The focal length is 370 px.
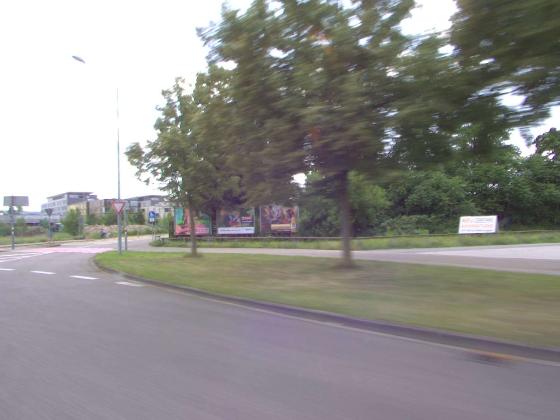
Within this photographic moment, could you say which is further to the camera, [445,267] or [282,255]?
[282,255]

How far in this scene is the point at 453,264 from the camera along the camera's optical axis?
1379 centimetres

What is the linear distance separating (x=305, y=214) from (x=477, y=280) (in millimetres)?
20755

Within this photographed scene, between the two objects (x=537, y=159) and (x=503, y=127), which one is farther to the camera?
(x=537, y=159)

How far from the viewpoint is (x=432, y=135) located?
11.2 metres

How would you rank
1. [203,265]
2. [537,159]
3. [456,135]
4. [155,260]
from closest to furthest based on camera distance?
1. [456,135]
2. [203,265]
3. [155,260]
4. [537,159]

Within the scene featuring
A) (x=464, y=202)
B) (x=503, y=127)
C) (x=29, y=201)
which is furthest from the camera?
(x=464, y=202)

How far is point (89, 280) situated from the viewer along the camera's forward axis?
36.5 ft

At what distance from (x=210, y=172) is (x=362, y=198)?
1733 centimetres

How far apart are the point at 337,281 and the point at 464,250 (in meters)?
12.4

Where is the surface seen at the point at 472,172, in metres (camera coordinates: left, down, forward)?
(-25.76, -4.86, 47.70)

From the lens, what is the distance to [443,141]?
12.2m

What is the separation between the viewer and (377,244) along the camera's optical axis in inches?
876

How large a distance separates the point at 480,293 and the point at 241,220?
1135 inches

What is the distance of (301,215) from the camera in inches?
1375

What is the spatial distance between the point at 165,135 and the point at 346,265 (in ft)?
32.6

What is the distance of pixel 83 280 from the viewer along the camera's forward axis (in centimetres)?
1097

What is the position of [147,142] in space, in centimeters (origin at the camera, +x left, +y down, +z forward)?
(636, -313, 1825)

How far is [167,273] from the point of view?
37.5 feet

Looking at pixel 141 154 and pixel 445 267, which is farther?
pixel 141 154

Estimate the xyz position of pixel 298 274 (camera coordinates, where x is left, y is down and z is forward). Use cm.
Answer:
(-61, 201, 1181)

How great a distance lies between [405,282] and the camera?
10.2 m

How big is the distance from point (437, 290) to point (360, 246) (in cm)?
1287
